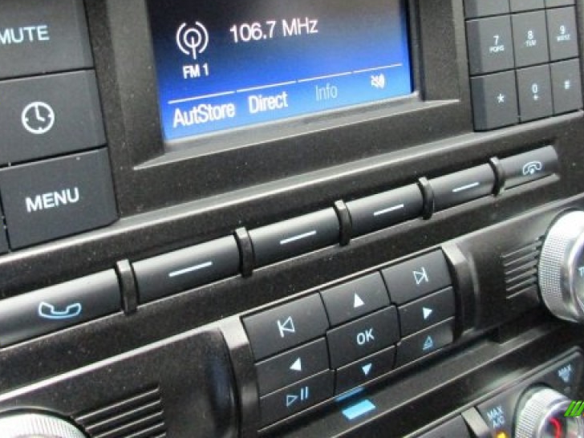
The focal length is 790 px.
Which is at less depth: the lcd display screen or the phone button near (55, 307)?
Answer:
the phone button
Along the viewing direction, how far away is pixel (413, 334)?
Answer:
0.251 meters
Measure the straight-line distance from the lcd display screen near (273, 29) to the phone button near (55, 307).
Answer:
0.098 meters
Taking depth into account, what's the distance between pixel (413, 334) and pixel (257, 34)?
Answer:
0.108 meters
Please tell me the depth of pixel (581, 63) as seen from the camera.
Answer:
0.291 meters
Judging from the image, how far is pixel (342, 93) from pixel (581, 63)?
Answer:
0.107 meters
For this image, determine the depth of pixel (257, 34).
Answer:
0.227 meters
